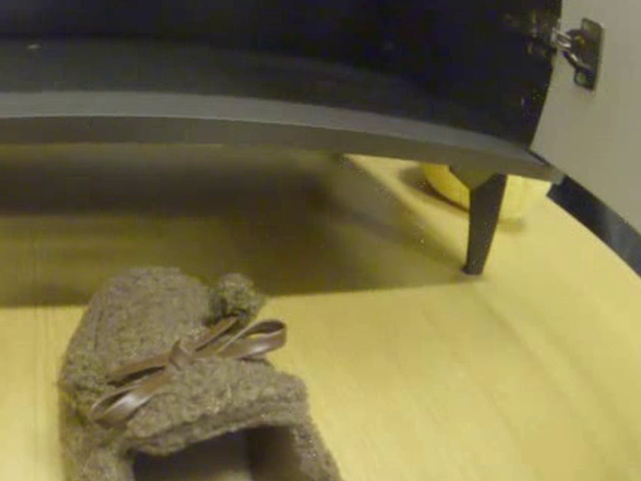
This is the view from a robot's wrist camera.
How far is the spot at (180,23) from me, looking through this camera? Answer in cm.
around 43 centimeters
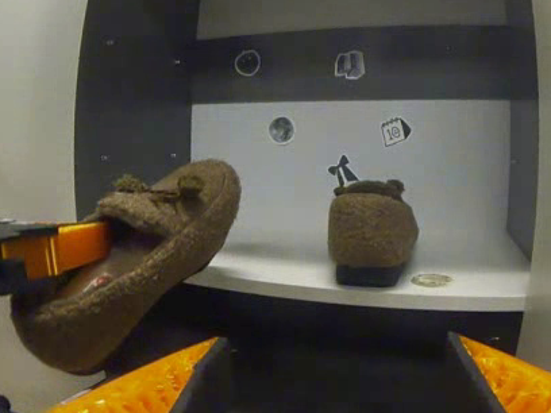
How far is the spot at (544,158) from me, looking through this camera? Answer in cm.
around 28 centimeters
